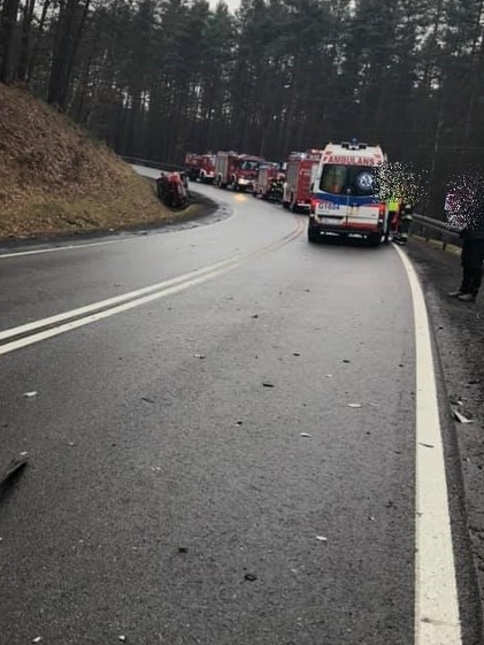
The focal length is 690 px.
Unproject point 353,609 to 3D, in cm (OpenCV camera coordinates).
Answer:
(46, 120, 294)

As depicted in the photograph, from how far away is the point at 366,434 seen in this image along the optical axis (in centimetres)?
505

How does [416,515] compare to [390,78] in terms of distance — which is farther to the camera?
[390,78]

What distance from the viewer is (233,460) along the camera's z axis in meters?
4.33

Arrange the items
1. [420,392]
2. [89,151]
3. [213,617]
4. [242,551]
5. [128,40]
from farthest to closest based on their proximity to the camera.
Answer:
[128,40] → [89,151] → [420,392] → [242,551] → [213,617]

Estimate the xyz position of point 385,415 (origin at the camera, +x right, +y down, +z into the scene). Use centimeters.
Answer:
(113, 73, 552)

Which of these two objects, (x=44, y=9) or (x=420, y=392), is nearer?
(x=420, y=392)

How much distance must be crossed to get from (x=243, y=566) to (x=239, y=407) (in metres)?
2.22

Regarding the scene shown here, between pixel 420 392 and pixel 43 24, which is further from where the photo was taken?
pixel 43 24

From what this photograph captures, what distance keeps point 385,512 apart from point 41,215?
53.4 feet

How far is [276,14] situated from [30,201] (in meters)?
54.5

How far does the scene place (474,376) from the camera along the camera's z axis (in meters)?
7.09

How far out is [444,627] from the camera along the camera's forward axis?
2.90m

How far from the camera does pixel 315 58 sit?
64.8 meters

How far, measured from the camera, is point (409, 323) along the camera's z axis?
942 cm

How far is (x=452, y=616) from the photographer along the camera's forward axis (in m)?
2.98

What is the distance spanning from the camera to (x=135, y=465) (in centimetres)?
409

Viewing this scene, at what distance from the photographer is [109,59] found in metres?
50.5

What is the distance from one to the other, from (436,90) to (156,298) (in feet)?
157

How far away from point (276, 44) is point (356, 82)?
840 cm

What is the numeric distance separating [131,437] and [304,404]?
1.64 metres

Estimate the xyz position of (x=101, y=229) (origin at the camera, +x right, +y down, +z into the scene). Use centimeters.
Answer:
(-387, -257, 1862)

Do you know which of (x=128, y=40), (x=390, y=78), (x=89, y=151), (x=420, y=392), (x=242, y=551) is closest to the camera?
(x=242, y=551)
